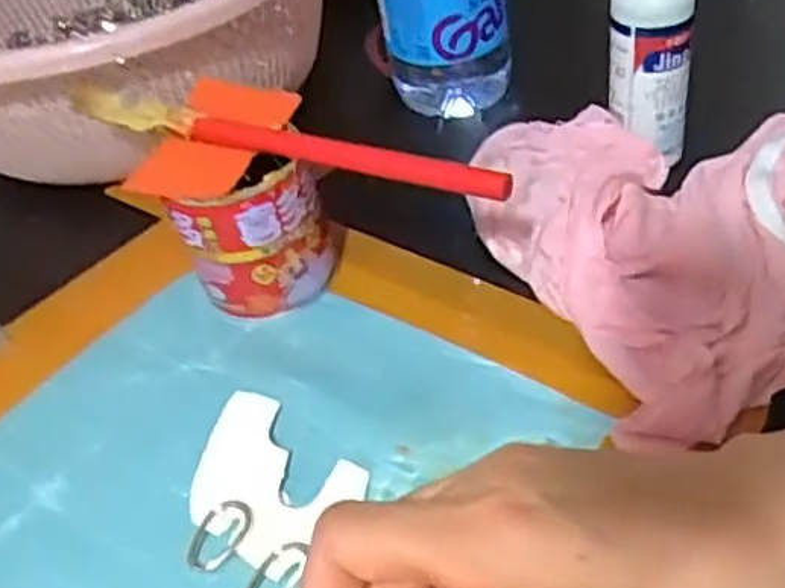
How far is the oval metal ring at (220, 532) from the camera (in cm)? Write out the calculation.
Edge pixels: (238, 500), (199, 572)
Physical size ≈ 3.0 cm
Apparent size = √((238 − 199)² + (572 − 500)²) = 82 px
Focal length ≈ 880 px
Distance = focal length × physical size / apparent size = 880 × 3.0 / 82 = 32.2 cm
